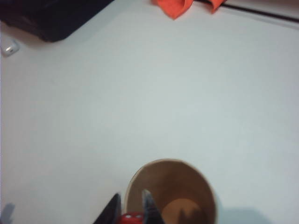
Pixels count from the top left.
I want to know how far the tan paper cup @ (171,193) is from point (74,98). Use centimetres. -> 27.7 centimetres
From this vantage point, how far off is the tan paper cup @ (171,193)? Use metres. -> 0.240 metres
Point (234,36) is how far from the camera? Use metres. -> 0.410 metres
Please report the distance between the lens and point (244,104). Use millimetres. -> 315 millimetres
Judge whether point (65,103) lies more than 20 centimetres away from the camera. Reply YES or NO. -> YES
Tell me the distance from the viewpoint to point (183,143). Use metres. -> 0.302 metres
